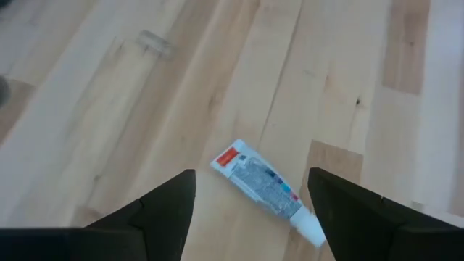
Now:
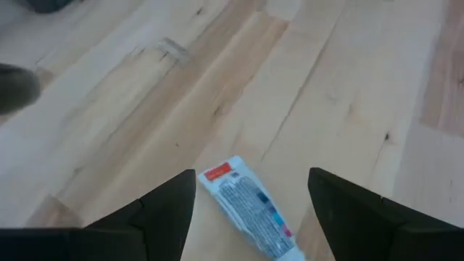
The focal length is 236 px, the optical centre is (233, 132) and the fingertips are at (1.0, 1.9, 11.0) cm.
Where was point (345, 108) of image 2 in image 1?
[322, 80]
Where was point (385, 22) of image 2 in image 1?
out of view
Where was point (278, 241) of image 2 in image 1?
[289, 204]
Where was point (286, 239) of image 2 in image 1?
[295, 202]
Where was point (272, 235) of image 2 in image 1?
[283, 201]
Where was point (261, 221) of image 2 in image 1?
[272, 191]
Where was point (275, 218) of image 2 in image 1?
[283, 187]
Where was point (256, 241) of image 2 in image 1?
[271, 208]
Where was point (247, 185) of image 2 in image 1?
[255, 164]
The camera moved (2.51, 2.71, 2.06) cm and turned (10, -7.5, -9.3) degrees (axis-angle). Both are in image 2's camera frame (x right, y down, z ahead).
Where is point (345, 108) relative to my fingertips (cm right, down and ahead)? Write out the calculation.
Match in image 1: (322, 80)
Lens distortion: small
Corrected for the turn = (322, 80) rotated by (-10, 7.5, 9.3) degrees = (362, 138)
Parallax in y = 138 - 108 = 30 px
Pixels from centre = 138 - 132 = 6 px
Depth = (focal length * move down - pixels from centre * move ahead) / parallax = (236 * 2.71 - 6 * 2.06) / 30 = (639.56 - 12.36) / 30 = 627.2 / 30 = 20.9 cm
Right of the camera = (x - centre x) * depth / focal length = (345 - 233) * 20.9 / 236 = 9.9 cm
Down from the camera = (y - centre y) * depth / focal length = (108 - 132) * 20.9 / 236 = -2.1 cm
Offset = (right, down, depth) - fingertips = (9.9, -2.1, 20.9) - (1.0, 1.9, 11.0) = (8.9, -4.0, 9.9) cm
Would the fingertips close on that exact spot? no
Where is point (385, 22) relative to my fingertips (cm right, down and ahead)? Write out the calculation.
Match in image 1: out of view, so can't triangulate
Depth by eye: about 25.5 cm
Right of the camera: about 16.6 cm
Down from the camera: about -12.2 cm
Offset = (right, down, depth) - fingertips = (16.6, -12.2, 25.5) - (1.0, 1.9, 11.0) = (15.6, -14.1, 14.5) cm
Would the fingertips close on that exact spot? no
